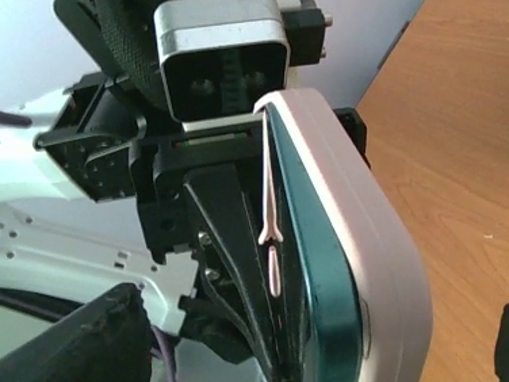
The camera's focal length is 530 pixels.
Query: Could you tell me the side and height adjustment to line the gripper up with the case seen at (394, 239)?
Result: right by 1.1cm, then up by 1.6cm
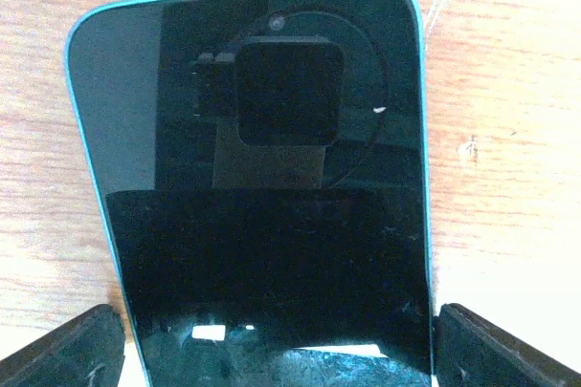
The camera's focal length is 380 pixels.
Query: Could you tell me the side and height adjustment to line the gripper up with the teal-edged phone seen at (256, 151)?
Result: left by 0.5cm, then up by 4.5cm
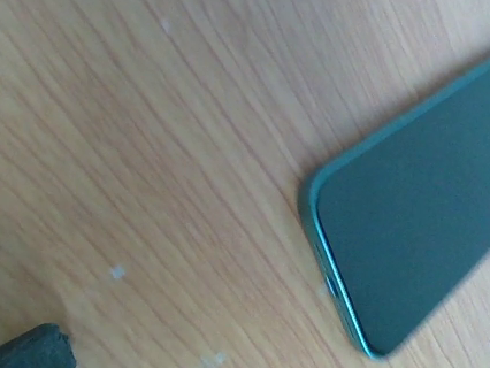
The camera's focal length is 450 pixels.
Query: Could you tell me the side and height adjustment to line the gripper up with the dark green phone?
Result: right by 5.4cm, then up by 0.3cm
